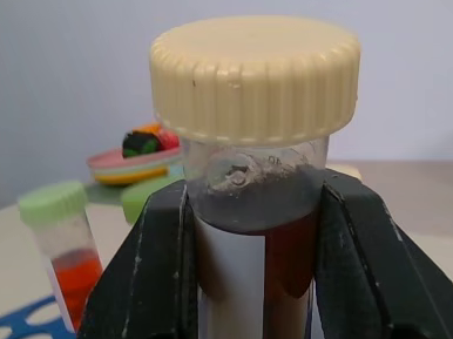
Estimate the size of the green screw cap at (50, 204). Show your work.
True size ~ 3.2 cm
Edges: (20, 215), (85, 193)
Apparent size = sqrt((85 - 20)**2 + (215 - 193)**2) = 69 px
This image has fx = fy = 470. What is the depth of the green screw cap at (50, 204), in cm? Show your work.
Depth = focal length * true size / apparent size = 470 * 3.2 / 69 = 21.8 cm
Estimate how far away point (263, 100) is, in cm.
6.2
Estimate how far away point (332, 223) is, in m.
0.077
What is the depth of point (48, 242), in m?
0.226
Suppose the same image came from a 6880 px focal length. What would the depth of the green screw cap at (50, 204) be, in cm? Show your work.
Depth = focal length * true size / apparent size = 6880 * 3.2 / 69 = 319.1 cm
